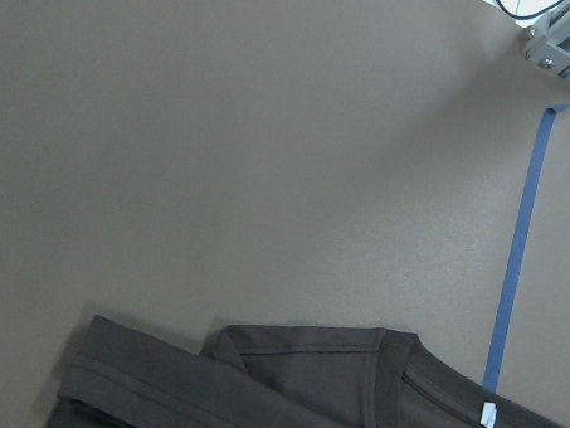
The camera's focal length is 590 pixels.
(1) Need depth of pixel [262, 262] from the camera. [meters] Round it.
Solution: Approx. 0.34 meters
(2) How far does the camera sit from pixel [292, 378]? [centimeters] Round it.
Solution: Approx. 32 centimeters
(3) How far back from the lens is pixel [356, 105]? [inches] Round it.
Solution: Approx. 15 inches
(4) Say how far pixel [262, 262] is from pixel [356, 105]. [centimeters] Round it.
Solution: Approx. 13 centimeters
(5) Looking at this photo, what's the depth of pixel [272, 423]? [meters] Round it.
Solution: Approx. 0.30 meters
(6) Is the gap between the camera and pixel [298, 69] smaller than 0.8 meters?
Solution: Yep
